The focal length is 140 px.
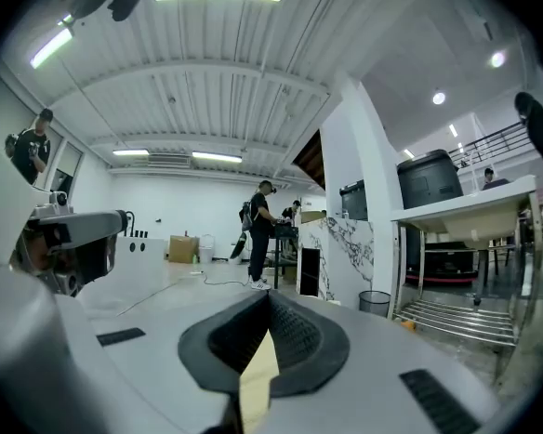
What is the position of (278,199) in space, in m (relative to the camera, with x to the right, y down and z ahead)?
(0.240, -0.608, 4.776)

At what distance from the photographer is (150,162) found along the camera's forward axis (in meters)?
3.163

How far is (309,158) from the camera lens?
3.309 m

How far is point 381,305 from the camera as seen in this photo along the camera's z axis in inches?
25.62

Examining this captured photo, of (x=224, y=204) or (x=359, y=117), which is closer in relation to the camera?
(x=359, y=117)

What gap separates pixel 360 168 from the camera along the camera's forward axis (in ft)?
6.852

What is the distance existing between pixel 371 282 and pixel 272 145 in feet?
10.760

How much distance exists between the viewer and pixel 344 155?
2075 mm

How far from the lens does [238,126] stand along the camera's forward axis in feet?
8.624

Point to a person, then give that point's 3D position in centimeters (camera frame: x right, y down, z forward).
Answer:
(259, 231), at (-16.1, 20.7, 193.1)

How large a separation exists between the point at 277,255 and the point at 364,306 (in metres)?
1.176

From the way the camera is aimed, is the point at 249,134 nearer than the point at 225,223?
Yes

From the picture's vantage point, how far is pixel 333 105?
1745mm

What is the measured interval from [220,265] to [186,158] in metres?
3.094

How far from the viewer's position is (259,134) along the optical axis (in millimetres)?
2864

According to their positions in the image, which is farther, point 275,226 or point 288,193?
point 288,193

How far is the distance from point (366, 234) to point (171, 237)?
3821mm

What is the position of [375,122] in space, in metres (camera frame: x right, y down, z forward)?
(0.995, -0.920, 1.025)
